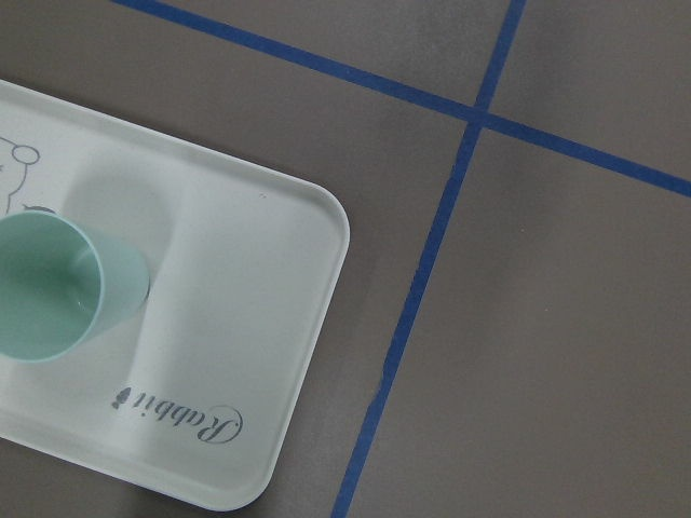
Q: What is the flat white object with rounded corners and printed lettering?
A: It is a tray.
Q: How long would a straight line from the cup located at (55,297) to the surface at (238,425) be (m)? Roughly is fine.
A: 0.15
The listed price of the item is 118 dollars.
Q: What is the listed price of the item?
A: 118 dollars
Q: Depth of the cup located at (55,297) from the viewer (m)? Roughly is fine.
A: 0.33
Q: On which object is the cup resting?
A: The cup is resting on the white tray.
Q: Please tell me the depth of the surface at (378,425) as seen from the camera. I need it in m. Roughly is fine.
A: 0.34
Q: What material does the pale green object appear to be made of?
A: Most likely plastic
